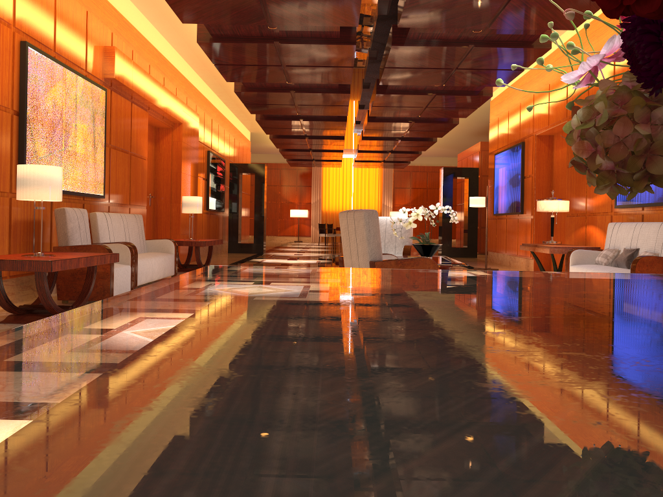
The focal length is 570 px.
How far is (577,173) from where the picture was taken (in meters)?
8.99

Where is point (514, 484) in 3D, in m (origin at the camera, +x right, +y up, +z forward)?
(0.07, -0.09, 0.21)

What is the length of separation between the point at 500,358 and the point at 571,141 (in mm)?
285

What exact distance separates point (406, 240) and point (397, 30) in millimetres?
2844

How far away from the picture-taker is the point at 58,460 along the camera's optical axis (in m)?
0.22

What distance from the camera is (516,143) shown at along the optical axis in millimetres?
12044

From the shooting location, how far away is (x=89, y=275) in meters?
5.19

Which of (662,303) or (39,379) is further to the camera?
(662,303)

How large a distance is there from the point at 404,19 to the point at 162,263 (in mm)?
4432

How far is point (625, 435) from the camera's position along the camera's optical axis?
10.2 inches

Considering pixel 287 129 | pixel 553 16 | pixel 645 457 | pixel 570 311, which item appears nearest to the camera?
pixel 645 457

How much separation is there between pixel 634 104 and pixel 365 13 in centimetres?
907

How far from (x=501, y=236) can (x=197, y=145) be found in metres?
7.05

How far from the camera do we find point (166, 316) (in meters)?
0.56

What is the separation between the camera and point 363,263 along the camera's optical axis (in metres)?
4.45

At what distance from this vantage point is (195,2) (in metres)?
6.39

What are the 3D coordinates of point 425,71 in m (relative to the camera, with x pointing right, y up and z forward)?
(1.47, 2.42, 9.03)

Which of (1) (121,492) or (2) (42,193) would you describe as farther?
(2) (42,193)

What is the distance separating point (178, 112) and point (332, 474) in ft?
36.5

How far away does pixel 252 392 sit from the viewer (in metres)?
0.31

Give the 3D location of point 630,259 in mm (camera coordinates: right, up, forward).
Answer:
(3414, -392, 6556)

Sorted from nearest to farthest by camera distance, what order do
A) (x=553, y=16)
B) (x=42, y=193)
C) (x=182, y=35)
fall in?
(x=42, y=193) < (x=553, y=16) < (x=182, y=35)

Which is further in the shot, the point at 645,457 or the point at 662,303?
the point at 662,303
